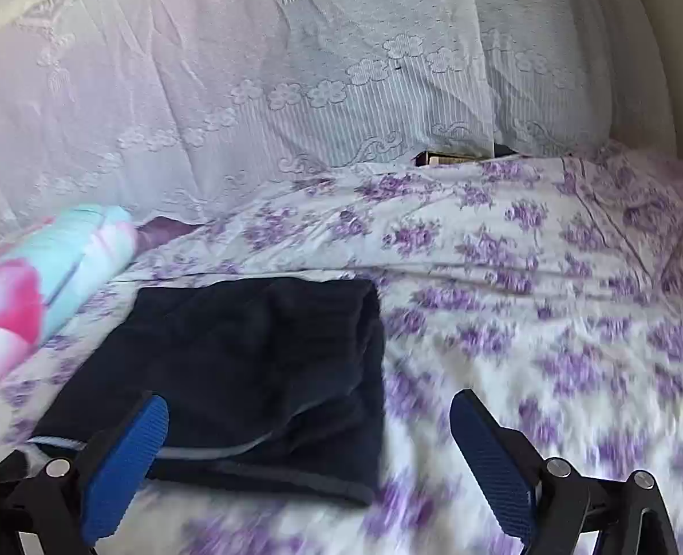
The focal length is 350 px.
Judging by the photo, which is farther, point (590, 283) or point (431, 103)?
point (431, 103)

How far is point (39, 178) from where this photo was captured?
45.5 centimetres

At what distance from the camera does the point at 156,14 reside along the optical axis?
37.1cm

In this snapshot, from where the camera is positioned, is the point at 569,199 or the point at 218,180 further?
the point at 218,180

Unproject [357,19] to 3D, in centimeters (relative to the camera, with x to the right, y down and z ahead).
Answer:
(2.9, -33.2, 36.2)

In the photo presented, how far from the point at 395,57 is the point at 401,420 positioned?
0.403 meters

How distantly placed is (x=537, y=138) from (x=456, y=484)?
1.441 ft

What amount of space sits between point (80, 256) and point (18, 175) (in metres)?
0.311

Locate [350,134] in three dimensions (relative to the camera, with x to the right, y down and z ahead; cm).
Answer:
(1.3, -18.3, 42.5)

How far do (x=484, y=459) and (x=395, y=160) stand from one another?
1.321ft

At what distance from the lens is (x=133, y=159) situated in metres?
0.470

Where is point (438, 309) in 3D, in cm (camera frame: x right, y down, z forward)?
(9.5, 3.0, 33.6)

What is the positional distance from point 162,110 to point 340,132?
0.277 m

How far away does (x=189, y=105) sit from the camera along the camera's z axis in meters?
0.437

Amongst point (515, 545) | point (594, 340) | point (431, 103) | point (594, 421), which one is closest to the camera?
point (515, 545)

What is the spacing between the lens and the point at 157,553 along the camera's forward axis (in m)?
0.142

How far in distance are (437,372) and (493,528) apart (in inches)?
5.71

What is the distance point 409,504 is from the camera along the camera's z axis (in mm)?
178

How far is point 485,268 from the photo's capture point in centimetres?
35.9

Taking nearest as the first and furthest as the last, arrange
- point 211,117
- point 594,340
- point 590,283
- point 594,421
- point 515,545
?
point 515,545, point 594,421, point 594,340, point 590,283, point 211,117

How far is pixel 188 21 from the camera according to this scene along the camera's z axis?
1.252ft

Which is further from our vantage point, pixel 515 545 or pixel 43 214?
pixel 43 214

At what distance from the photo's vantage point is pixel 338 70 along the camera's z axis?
39.2cm
